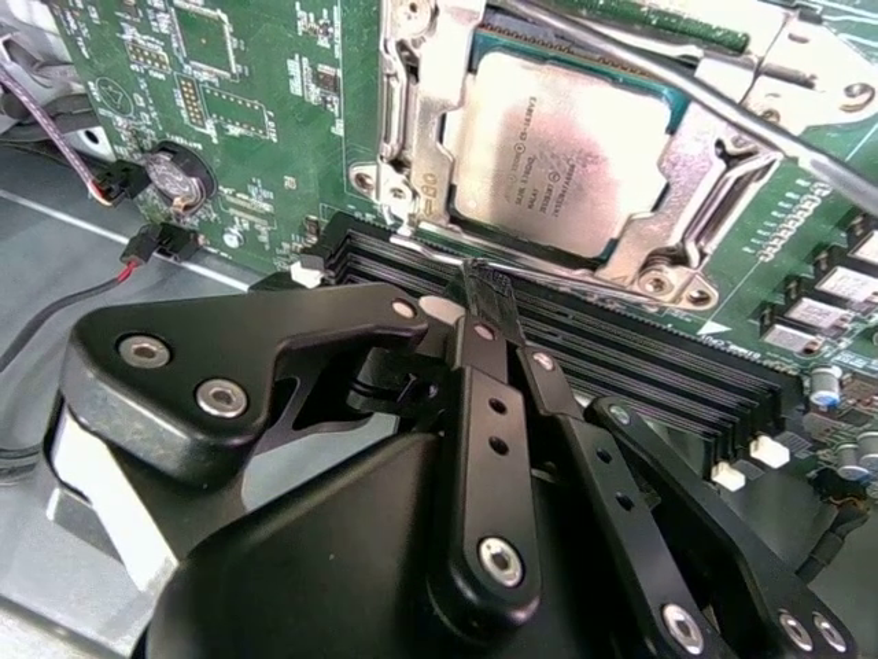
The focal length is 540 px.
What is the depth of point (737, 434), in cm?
15.9
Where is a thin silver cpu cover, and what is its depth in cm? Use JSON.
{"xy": [563, 144], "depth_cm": 11.4}
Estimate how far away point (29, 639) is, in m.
0.136
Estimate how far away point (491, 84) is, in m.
0.110
